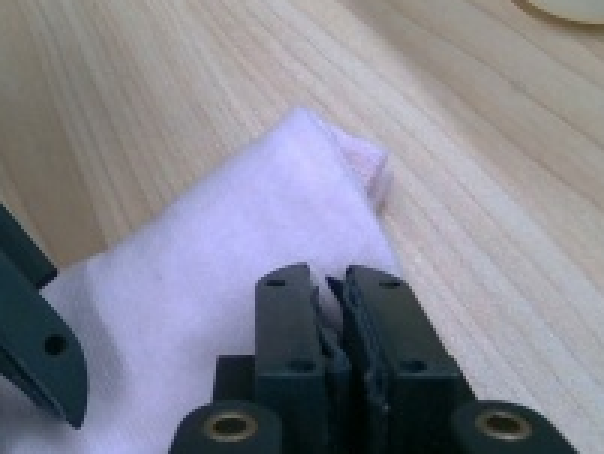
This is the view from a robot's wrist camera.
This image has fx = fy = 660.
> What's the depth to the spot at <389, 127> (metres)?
~0.158 metres
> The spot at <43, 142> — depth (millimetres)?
~151 millimetres
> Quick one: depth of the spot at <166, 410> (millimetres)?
~88 millimetres
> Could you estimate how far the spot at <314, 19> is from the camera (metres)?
~0.178 metres
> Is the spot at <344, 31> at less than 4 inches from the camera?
No
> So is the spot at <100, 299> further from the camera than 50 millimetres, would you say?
Yes
